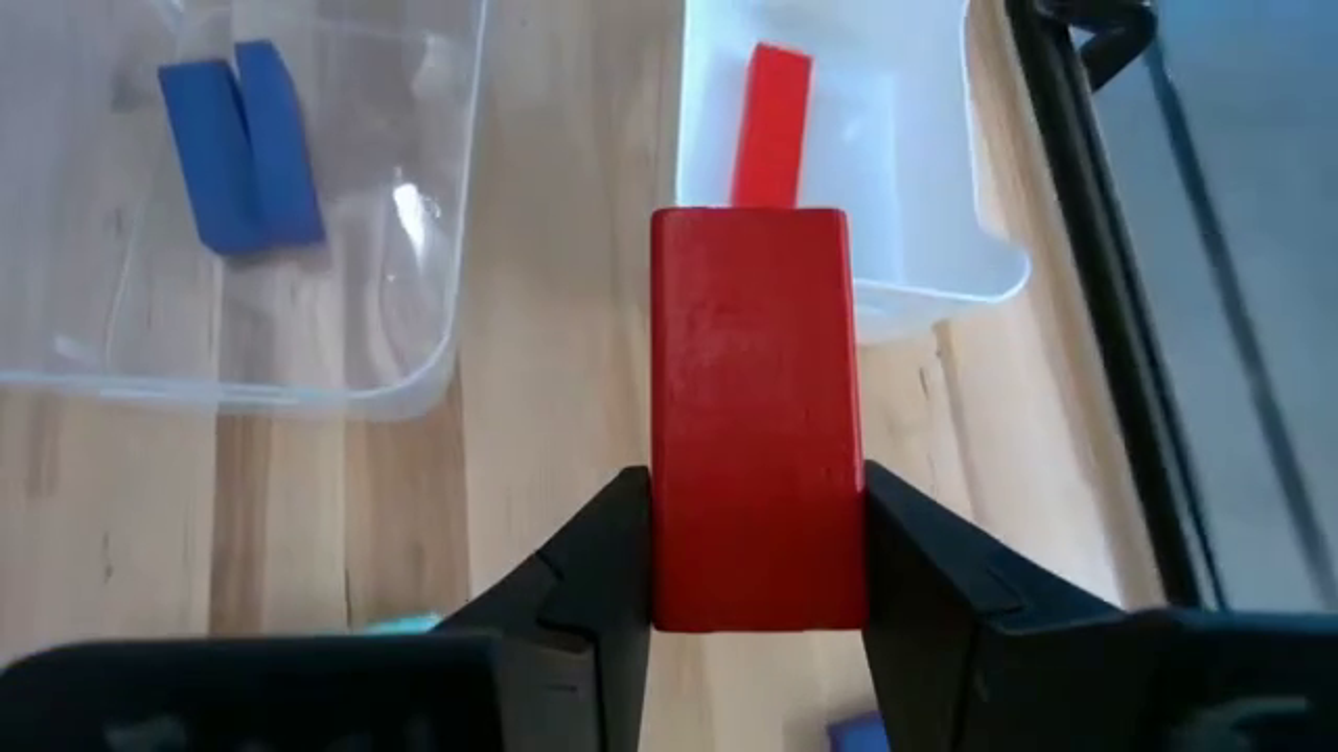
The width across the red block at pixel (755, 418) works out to 0.029 meters.
